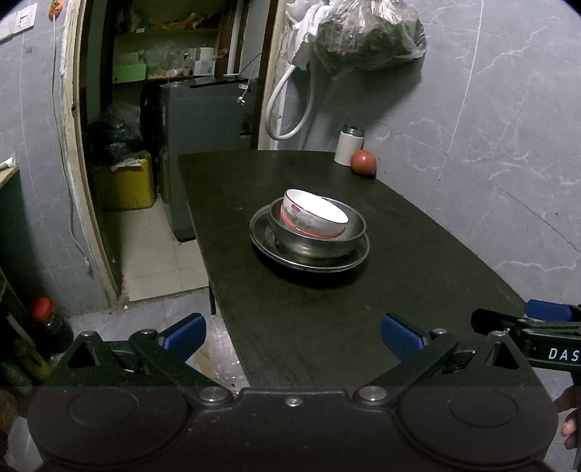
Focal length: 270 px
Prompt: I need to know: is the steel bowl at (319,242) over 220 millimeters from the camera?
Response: Yep

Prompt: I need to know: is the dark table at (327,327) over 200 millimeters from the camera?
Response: Yep

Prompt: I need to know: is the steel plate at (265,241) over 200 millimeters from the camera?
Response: Yep

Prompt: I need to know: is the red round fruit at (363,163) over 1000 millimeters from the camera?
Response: Nope

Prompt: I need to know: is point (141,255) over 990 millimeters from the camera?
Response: Yep

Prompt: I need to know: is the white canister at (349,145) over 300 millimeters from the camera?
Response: Yep

